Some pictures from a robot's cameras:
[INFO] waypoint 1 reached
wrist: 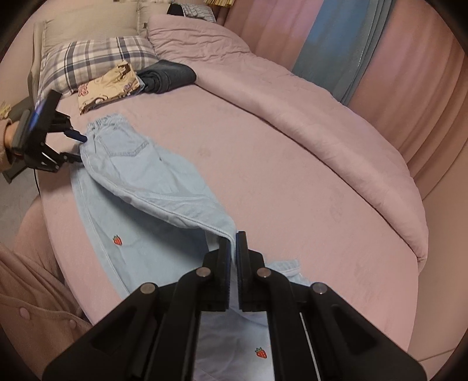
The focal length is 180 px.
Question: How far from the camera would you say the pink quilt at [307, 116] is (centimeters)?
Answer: 53.4 centimeters

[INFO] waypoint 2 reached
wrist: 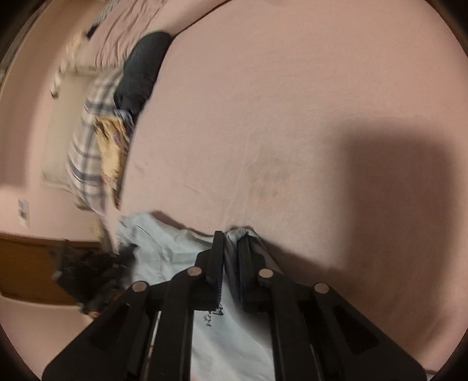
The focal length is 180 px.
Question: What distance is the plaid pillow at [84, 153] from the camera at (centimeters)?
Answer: 46.4 centimeters

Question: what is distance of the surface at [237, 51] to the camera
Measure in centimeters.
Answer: 13.6 centimeters

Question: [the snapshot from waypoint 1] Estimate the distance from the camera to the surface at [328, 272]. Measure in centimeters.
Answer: 27.1 centimeters

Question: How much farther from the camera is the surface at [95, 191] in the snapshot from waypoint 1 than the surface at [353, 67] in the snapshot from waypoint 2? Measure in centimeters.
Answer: 16.8 centimeters

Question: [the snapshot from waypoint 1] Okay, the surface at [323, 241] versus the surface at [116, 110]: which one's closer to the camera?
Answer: The surface at [323, 241]

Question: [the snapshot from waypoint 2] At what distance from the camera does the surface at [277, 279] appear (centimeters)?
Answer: 7.5 centimeters

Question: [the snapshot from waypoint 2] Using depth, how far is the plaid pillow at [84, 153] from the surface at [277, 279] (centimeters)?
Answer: 70.1 centimeters

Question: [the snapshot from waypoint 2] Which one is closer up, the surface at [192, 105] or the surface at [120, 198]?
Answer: The surface at [192, 105]

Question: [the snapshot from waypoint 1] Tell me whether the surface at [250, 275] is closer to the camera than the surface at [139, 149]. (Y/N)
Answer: Y

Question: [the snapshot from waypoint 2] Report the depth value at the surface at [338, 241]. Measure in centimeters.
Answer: 7.5 centimeters

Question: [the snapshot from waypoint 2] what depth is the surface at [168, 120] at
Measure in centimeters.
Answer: 21.4 centimeters

